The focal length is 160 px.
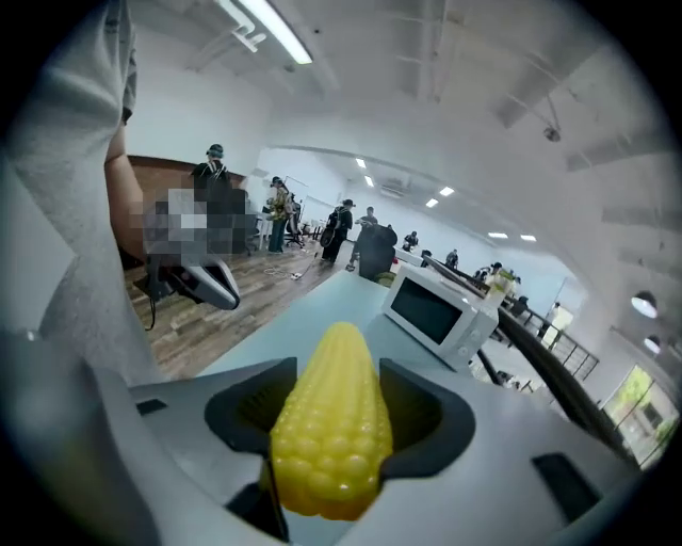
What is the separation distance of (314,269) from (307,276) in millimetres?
453

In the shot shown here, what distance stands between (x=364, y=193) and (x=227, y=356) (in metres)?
6.15

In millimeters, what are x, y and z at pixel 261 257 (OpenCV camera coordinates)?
(-1487, -389, 2799)

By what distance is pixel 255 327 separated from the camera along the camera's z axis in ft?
4.35

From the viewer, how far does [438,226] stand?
525.4 centimetres

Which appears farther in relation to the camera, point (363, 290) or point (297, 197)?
point (297, 197)

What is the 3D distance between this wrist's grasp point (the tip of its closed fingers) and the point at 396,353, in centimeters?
51.1

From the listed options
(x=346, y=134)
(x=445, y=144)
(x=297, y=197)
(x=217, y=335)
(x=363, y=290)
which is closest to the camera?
(x=363, y=290)

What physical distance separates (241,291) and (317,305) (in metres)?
1.51

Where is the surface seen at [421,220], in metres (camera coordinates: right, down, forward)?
(2.890, -2.116, 5.319)

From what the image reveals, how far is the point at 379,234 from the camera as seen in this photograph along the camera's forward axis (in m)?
1.34

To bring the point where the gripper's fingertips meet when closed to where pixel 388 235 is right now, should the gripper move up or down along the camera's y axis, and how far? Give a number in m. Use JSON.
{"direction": "up", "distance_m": 0.452}

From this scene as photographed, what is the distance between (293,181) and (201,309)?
3.76 m

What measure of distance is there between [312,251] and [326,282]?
3.51 metres

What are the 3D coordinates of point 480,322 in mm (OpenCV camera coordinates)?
(450, 143, 421)

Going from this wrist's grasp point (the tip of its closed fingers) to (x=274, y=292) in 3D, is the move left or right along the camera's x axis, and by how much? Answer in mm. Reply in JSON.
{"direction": "left", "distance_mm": 848}

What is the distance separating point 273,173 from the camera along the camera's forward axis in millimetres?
3064

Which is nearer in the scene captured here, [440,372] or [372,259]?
[440,372]

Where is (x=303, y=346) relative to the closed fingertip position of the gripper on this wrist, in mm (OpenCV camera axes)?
(-105, 144, 337)

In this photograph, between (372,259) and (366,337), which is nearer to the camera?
(366,337)

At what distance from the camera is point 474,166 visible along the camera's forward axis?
168.1 centimetres

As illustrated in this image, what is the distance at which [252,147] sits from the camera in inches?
90.99

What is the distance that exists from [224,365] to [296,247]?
157.03 inches

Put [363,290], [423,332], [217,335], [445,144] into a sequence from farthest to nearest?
[445,144] → [217,335] → [363,290] → [423,332]

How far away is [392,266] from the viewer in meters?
2.04

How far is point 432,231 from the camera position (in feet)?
17.64

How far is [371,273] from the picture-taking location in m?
1.41
